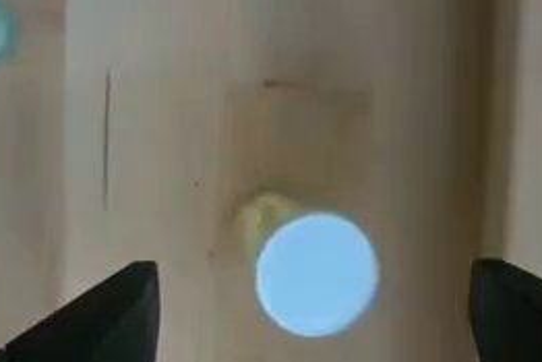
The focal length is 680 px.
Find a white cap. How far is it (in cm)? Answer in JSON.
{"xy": [319, 272], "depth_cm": 12.9}
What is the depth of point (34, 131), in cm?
18.2
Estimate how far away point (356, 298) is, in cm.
13.0
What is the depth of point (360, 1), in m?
0.19
